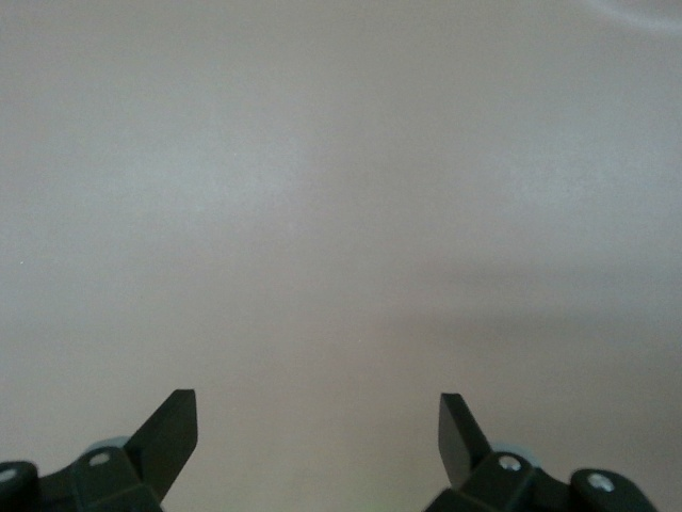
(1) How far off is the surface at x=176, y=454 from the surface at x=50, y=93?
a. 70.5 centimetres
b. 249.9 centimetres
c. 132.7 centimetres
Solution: a
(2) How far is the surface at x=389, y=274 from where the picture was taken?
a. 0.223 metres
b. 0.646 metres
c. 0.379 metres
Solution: b
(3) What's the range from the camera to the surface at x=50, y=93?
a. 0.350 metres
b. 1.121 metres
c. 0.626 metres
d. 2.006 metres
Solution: c
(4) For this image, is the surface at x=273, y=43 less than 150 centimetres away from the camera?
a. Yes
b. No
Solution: a
